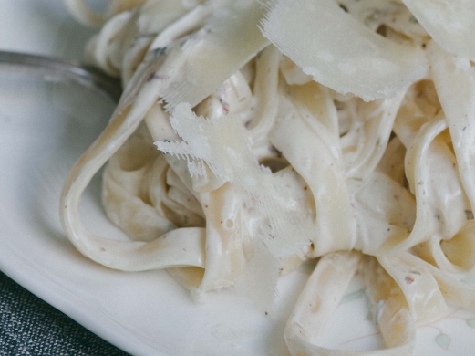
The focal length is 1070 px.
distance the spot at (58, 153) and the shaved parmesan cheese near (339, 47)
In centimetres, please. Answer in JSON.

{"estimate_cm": 8.0}

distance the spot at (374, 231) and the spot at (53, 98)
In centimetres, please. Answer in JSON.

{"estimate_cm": 9.4}

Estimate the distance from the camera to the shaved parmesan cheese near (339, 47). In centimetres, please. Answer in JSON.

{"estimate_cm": 22.9}

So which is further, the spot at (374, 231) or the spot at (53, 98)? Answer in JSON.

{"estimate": "spot at (53, 98)"}

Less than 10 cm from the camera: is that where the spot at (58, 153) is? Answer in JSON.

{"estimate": false}

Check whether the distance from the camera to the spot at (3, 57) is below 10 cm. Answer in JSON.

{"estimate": false}

